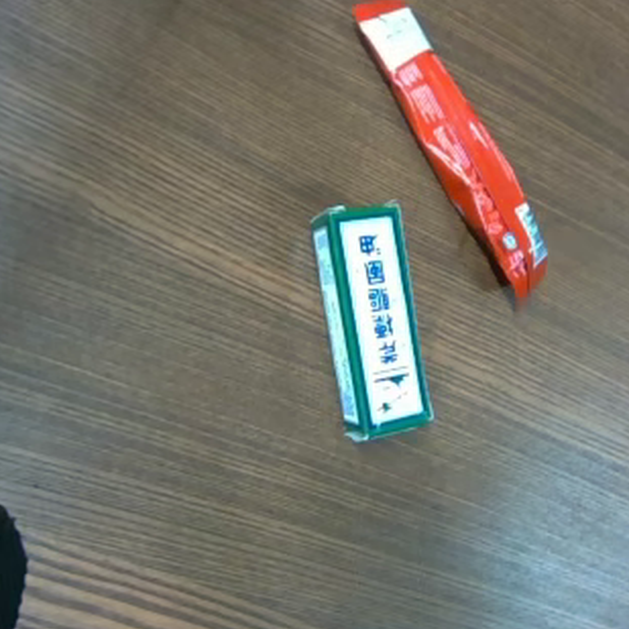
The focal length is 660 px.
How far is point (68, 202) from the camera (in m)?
0.262
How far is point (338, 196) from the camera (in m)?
0.300
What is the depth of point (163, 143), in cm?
27.5
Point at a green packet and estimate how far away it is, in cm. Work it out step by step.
Location: (359, 241)
Edge pixels: (354, 210), (390, 433)
Span in pixels = √((390 − 354)² + (433 − 210)²) = 226 px
Actual span ≈ 9.3 cm
Distance = focal length × actual span / span in pixels = 660 × 9.3 / 226 = 27.2 cm
